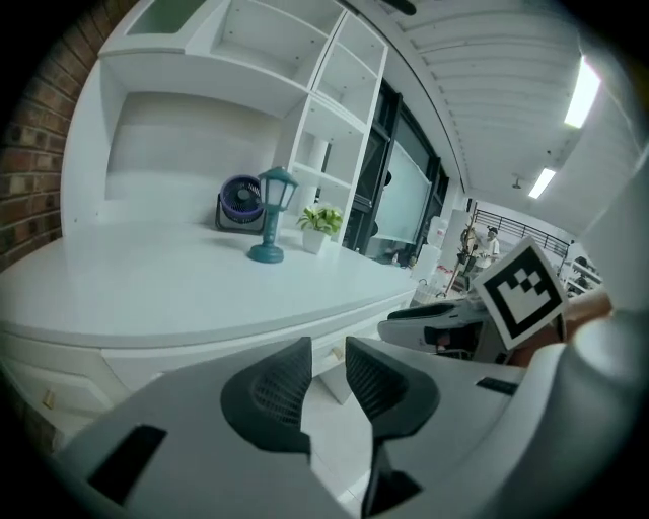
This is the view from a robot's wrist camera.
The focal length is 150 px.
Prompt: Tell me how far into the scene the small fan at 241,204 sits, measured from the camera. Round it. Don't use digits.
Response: Forty-four centimetres.

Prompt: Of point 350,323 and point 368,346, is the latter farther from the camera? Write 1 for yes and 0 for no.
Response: 0

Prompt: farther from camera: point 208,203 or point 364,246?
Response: Point 364,246.

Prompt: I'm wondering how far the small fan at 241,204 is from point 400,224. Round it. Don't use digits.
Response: Two hundred thirty centimetres.

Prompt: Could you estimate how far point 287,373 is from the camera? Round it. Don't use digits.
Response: Eight centimetres.

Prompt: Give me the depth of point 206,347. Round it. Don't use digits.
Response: Eleven centimetres.

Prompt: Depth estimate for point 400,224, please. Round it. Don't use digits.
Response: Two hundred twenty-three centimetres.

